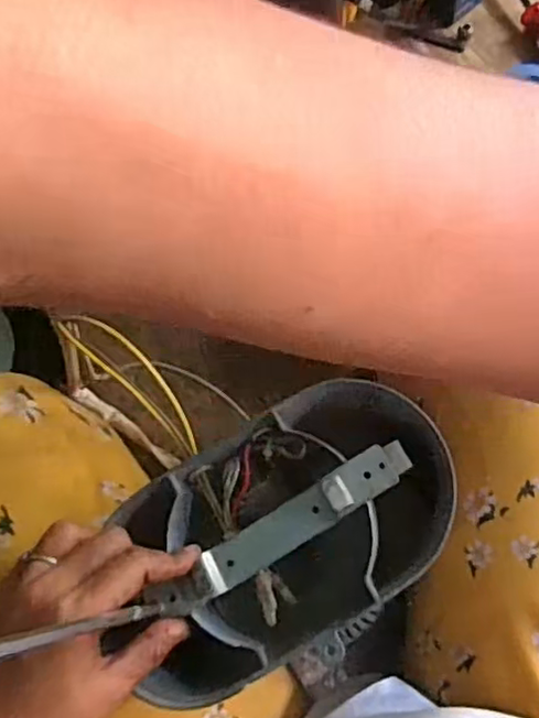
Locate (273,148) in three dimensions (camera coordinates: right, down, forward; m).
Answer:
(0.001, -0.024, 0.074)

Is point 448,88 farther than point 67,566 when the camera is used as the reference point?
No

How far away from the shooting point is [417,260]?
0.300ft

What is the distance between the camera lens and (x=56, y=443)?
46.0 centimetres

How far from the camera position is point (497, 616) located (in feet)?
1.344

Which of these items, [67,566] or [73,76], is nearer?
[73,76]

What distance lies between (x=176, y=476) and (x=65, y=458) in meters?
0.084

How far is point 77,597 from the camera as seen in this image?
35.0 centimetres

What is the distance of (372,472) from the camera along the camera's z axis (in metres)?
0.383

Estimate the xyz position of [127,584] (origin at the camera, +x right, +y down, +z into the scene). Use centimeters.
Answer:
(-6.8, 11.2, 36.1)

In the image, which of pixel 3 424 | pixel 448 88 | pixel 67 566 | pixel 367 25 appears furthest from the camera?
pixel 367 25

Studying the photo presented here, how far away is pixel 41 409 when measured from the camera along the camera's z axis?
0.467 meters

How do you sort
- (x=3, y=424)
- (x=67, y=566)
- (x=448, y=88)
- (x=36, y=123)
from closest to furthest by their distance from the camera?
1. (x=36, y=123)
2. (x=448, y=88)
3. (x=67, y=566)
4. (x=3, y=424)

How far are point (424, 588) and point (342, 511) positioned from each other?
121 millimetres

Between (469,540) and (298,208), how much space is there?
383 mm

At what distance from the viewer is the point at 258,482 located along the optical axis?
0.418 meters

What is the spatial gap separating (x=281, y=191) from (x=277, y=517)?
1.125 ft

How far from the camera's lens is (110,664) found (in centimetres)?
36.5

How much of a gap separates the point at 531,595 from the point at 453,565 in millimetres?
51

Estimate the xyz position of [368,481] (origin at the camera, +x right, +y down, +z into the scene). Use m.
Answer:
(0.059, 0.069, 0.383)

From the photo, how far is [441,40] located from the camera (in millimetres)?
625

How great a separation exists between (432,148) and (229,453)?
0.355 meters
